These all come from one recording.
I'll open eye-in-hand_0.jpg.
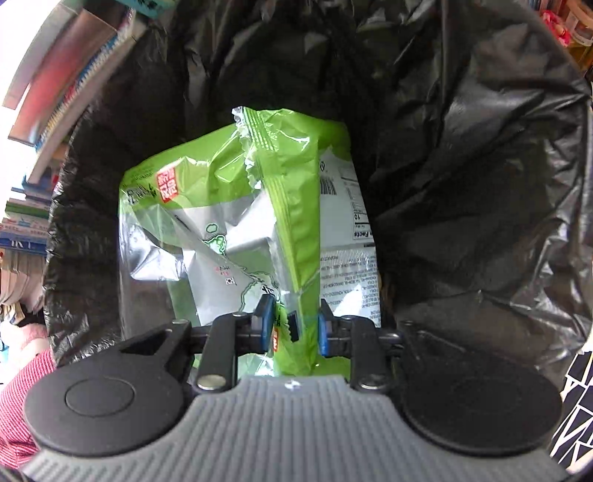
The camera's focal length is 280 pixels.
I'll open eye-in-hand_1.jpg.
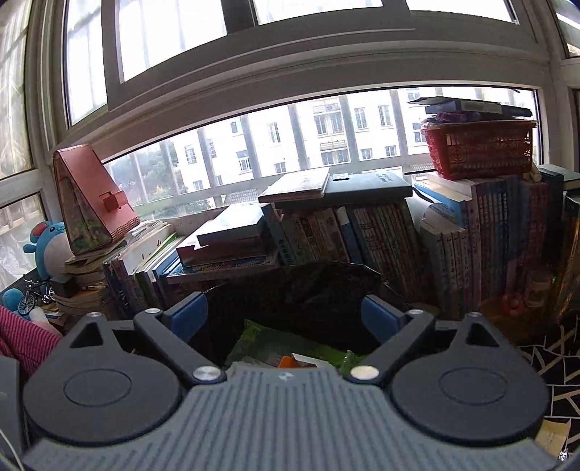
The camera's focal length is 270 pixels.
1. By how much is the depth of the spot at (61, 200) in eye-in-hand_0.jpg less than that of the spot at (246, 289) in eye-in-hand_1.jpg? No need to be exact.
23 centimetres
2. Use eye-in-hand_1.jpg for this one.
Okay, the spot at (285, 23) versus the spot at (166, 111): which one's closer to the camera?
the spot at (285, 23)
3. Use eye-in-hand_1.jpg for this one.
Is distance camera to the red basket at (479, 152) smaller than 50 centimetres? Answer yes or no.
yes
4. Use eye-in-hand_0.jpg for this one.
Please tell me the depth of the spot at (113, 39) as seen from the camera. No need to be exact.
13 centimetres
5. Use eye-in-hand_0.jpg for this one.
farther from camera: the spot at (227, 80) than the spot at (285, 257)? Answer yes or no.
yes
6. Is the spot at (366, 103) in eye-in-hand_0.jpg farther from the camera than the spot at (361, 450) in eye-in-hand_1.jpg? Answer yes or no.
yes
